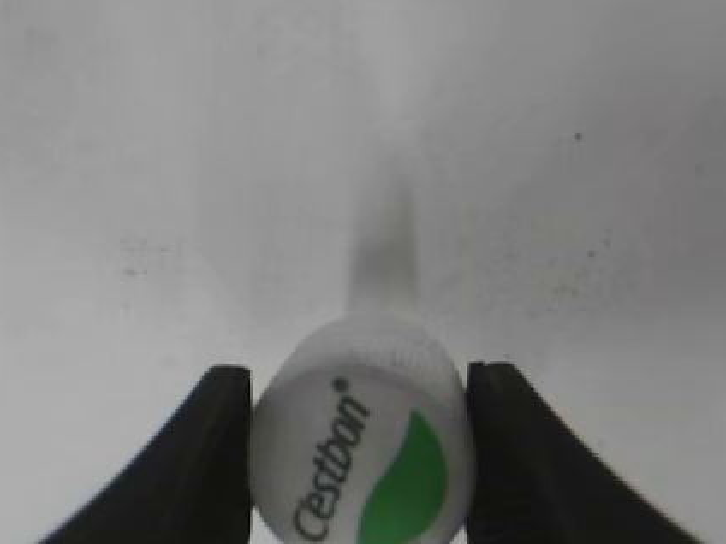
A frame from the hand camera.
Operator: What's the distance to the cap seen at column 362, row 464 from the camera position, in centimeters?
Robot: In this image, the depth of the cap seen at column 362, row 464 is roughly 10.5 cm.
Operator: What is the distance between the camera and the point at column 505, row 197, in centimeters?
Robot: The depth of the point at column 505, row 197 is 14.1 cm.
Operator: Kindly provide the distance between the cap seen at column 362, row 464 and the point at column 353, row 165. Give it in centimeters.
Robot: distance from the cap seen at column 362, row 464 to the point at column 353, row 165 is roughly 5.5 cm
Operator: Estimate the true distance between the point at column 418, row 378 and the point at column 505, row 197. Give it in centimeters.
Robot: Straight-line distance, the point at column 418, row 378 to the point at column 505, row 197: 4.7 cm.
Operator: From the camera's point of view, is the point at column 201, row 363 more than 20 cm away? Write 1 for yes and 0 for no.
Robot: 0
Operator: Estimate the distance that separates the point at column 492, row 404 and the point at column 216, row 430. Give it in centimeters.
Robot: A straight line from the point at column 492, row 404 to the point at column 216, row 430 would be 3.3 cm long.
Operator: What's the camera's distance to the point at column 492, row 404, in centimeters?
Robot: From where the picture was taken, the point at column 492, row 404 is about 10.3 cm away.
